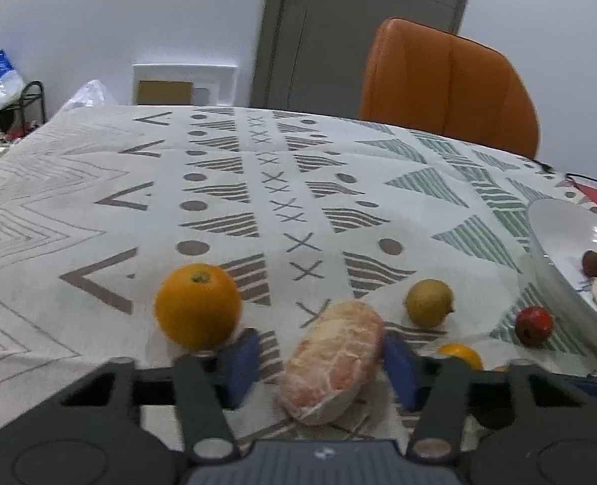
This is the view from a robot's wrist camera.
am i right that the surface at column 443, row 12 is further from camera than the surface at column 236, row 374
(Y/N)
Y
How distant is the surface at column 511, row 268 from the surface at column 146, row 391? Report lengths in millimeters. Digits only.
256
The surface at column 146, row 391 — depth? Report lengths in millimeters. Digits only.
88
